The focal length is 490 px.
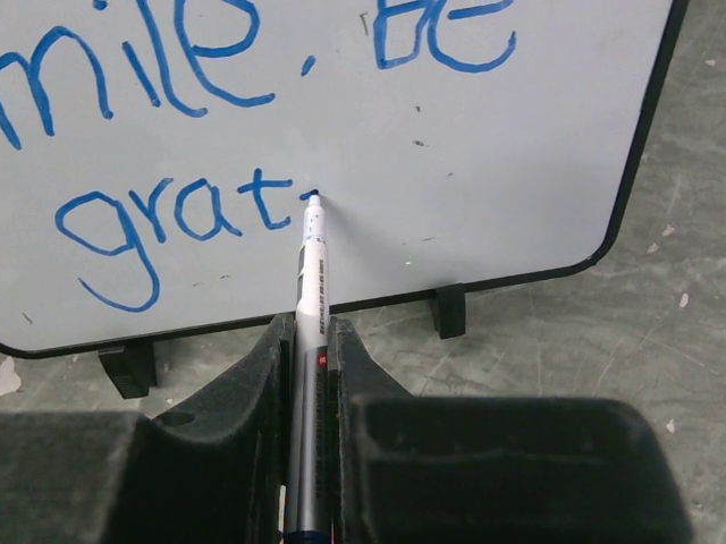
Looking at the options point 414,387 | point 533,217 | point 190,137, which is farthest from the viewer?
point 414,387

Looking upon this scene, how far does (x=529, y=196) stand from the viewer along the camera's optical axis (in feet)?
0.690

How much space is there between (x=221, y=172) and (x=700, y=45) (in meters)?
0.310

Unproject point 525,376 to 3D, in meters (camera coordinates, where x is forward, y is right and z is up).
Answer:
(0.259, 0.084, -0.054)

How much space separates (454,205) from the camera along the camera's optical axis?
0.208 meters

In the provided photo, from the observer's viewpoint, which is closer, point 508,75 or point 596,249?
point 508,75

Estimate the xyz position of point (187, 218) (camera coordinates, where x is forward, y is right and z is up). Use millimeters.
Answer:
(194, -71, 22)

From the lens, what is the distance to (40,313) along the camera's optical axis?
0.701 feet

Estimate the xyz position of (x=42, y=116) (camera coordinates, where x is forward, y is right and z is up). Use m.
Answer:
(0.161, -0.110, 0.053)

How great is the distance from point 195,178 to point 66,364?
0.143m

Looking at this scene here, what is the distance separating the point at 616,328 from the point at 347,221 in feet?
0.529

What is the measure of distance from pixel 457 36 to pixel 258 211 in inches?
3.81

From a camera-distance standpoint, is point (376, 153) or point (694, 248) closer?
point (376, 153)

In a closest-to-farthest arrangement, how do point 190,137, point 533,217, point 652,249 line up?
point 190,137
point 533,217
point 652,249

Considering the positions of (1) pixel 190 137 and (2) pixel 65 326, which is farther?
(2) pixel 65 326

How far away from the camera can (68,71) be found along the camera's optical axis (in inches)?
6.03

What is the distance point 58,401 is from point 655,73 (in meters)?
0.306

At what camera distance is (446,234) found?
0.217m

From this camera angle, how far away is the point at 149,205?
7.41 inches

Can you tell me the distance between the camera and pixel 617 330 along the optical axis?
0.874ft

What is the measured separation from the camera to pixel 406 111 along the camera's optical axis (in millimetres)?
179

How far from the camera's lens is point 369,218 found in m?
0.206

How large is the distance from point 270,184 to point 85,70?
7.2 centimetres
